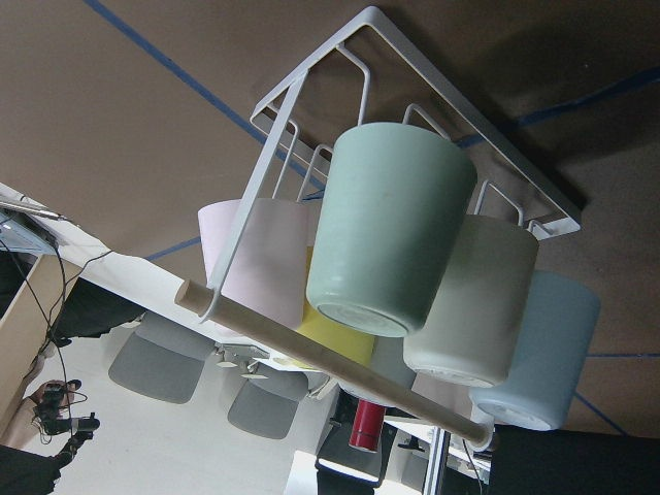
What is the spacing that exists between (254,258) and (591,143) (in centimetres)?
22.5

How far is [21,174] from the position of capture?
57.3 centimetres

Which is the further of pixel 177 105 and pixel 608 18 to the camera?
pixel 177 105

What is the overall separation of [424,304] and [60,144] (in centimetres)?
43.9

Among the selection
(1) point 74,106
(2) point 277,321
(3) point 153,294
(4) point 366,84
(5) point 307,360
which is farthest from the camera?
(3) point 153,294

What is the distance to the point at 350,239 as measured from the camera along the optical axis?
8.18 inches

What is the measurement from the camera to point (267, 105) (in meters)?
0.339

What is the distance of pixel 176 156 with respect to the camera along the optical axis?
0.447 meters

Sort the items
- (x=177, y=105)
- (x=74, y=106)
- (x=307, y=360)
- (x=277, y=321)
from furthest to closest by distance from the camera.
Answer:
(x=74, y=106), (x=177, y=105), (x=277, y=321), (x=307, y=360)

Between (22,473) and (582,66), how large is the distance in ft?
4.305

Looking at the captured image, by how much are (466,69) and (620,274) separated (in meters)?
0.261

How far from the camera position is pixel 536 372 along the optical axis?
0.277 m

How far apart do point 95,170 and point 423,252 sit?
1.421 feet

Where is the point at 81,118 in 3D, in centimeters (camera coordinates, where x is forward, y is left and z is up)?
(43.2, 22.4, 12.0)

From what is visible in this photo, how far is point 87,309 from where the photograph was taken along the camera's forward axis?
56.71 inches

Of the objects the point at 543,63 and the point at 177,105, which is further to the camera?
the point at 177,105

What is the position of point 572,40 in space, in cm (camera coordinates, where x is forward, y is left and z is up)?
(25.0, -12.7, 11.0)

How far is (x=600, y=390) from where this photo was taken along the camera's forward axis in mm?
702

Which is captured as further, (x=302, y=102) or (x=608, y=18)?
(x=302, y=102)

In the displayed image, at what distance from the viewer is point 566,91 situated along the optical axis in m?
0.277

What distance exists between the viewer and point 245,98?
13.93 inches

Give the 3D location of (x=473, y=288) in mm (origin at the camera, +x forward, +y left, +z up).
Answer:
(252, -75, -20)

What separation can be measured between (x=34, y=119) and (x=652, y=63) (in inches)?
19.53
